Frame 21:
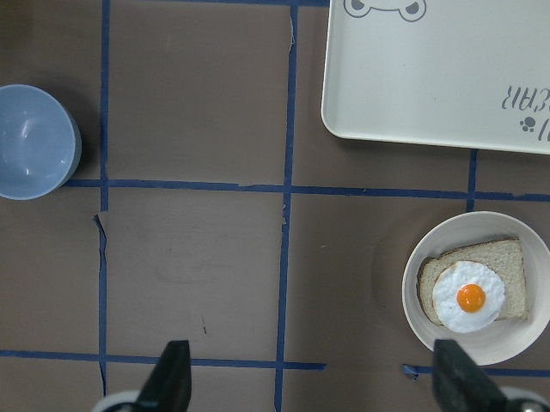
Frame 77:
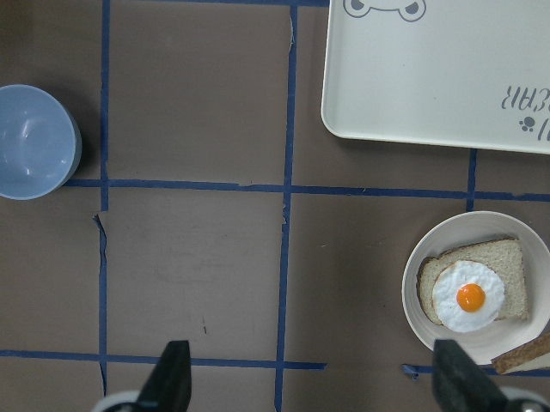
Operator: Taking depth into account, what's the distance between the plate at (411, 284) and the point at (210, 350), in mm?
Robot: Somewhere around 280 millimetres.
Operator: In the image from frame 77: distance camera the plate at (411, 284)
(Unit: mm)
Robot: Roughly 512 millimetres from the viewpoint.
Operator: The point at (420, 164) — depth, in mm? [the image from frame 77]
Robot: Approximately 520 millimetres.
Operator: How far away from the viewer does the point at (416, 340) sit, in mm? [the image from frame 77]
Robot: Estimated at 535 millimetres.
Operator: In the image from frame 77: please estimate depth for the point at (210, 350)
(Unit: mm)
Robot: Roughly 537 millimetres from the viewpoint.
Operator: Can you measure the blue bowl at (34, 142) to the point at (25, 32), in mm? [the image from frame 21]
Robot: About 142 millimetres apart.
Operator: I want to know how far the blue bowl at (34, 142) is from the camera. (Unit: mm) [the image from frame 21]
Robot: 509 millimetres.
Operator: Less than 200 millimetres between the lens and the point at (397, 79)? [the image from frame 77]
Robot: No.
